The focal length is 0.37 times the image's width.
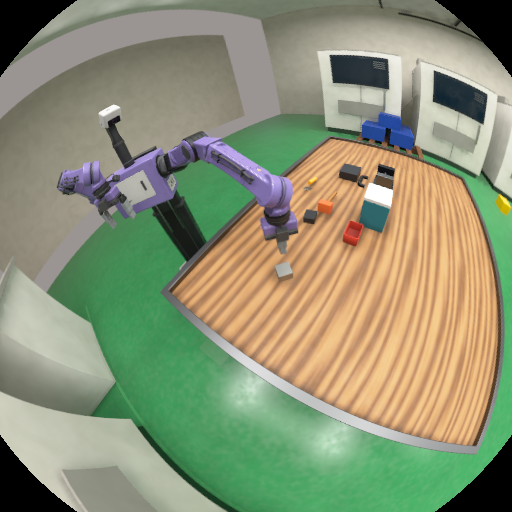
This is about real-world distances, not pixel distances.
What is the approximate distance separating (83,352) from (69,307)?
1.623m

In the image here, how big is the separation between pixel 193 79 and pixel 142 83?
226.4 cm

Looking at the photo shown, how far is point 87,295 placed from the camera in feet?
6.403

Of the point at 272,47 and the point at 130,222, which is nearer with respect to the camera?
the point at 130,222

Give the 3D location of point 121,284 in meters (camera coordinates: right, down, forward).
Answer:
(-1.694, 0.359, 1.933)

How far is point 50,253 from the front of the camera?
3.473m

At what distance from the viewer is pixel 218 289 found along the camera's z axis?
65.0 cm

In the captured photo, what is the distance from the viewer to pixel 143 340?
4.646 ft

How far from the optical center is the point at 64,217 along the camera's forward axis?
365.0 cm

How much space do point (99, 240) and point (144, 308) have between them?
8.132 ft

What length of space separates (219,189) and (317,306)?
8.757ft

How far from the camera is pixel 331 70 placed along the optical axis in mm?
2585

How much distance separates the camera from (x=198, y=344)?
133.5 centimetres

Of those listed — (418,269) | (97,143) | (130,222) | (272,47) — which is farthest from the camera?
(272,47)

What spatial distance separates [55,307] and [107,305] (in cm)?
71.7

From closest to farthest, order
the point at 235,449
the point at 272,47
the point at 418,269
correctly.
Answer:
the point at 418,269 → the point at 235,449 → the point at 272,47

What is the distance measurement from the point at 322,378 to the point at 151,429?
1.538m

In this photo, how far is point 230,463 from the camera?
696mm

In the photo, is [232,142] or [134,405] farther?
[232,142]

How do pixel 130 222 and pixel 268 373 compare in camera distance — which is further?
pixel 130 222

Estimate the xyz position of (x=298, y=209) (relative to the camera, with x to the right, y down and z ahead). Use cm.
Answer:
(19.7, -21.6, 84.0)

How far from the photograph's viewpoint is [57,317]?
1.026 m

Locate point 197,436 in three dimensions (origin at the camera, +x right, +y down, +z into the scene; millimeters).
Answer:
(-415, 1282, 850)
